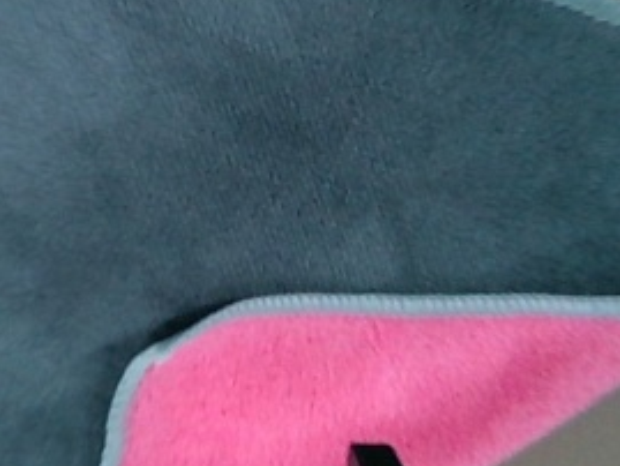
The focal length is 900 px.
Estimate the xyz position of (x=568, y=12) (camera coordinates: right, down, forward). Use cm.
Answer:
(6.3, -5.5, 23.0)

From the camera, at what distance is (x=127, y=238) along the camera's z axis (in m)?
0.22

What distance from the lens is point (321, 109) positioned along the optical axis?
22.1 centimetres

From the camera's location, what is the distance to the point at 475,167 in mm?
239

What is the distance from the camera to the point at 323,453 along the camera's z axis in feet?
0.84

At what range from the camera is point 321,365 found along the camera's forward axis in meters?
0.24

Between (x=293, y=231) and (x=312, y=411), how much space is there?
0.05 meters

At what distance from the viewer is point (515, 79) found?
0.763ft

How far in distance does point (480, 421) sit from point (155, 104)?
0.414ft

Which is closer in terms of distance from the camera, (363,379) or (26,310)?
(26,310)

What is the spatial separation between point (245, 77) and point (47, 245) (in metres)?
0.06

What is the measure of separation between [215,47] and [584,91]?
9.6 centimetres

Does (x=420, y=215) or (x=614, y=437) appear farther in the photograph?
(x=614, y=437)

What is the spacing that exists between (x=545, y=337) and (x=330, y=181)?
0.243 ft

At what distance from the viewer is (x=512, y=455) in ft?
0.89

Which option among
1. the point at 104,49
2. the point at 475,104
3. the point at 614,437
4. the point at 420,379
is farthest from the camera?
the point at 614,437

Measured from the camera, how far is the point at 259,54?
0.21 m

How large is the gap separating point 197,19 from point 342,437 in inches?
4.78

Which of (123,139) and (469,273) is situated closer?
(123,139)

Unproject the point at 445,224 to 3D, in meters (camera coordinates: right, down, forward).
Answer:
(0.034, -0.003, 0.243)

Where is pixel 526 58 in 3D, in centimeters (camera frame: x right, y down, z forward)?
(5.3, -4.4, 23.1)

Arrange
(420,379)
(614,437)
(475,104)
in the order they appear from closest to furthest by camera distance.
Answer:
(475,104) < (420,379) < (614,437)

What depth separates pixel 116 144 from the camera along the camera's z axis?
0.689ft
